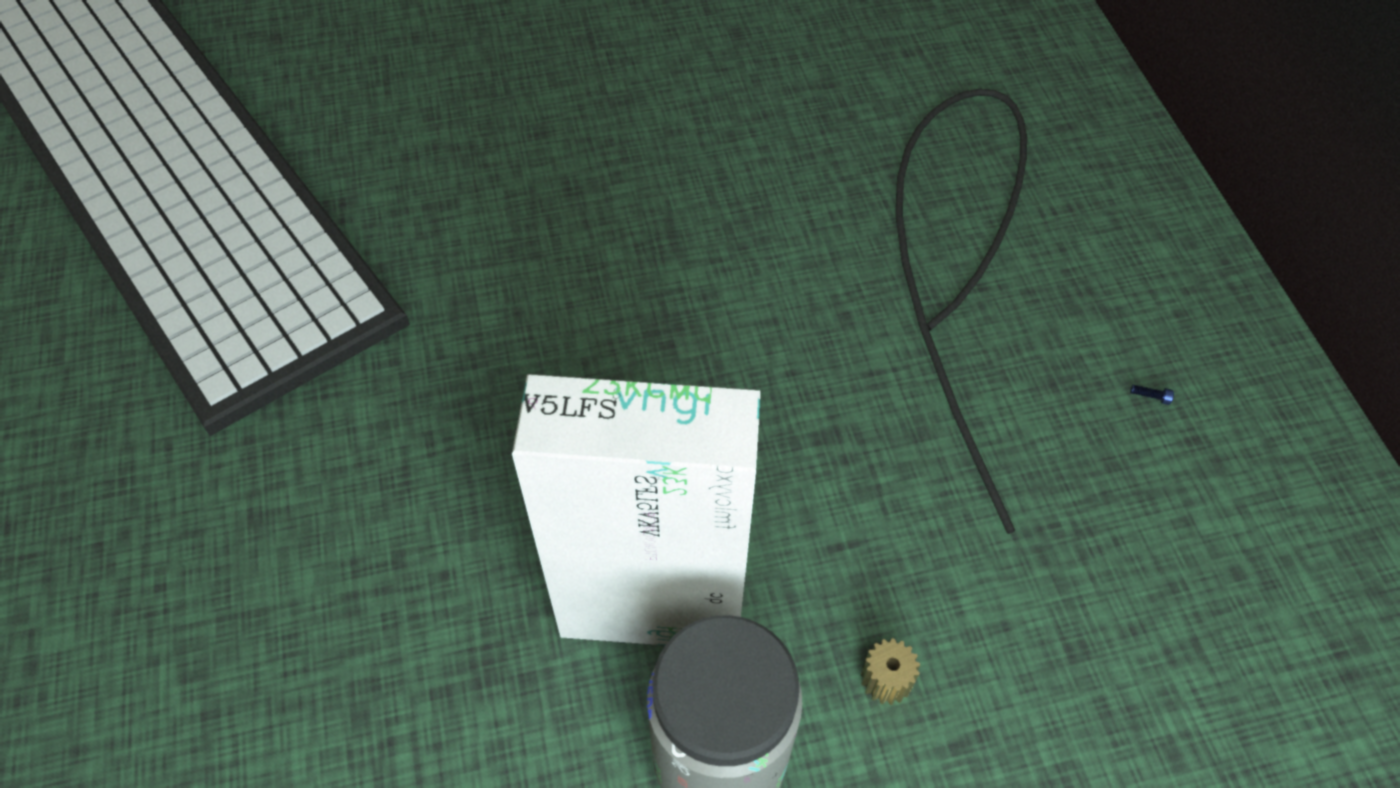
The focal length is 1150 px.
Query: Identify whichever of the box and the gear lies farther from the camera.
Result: the gear
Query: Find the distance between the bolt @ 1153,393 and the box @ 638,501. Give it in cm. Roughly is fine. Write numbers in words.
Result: thirty-six centimetres
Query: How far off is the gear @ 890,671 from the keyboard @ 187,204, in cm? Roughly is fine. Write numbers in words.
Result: fifty-two centimetres
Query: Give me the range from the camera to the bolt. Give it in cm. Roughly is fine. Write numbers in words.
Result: sixty-seven centimetres
